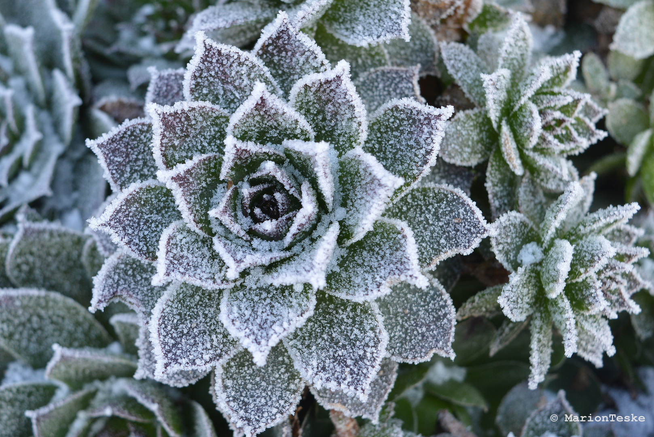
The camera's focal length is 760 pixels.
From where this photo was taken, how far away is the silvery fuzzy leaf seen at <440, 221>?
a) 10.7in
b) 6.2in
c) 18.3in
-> b
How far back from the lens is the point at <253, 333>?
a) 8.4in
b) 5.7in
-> b
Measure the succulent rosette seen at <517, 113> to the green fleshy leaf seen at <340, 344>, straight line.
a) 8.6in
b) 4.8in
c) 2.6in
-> c
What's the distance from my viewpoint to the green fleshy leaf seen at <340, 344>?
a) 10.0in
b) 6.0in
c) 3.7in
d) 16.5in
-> b
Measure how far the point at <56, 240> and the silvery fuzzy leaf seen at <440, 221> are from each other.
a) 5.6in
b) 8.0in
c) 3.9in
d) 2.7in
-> c
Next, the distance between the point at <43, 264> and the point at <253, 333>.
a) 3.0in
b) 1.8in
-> a
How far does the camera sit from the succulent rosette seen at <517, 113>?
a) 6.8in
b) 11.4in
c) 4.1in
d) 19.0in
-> a
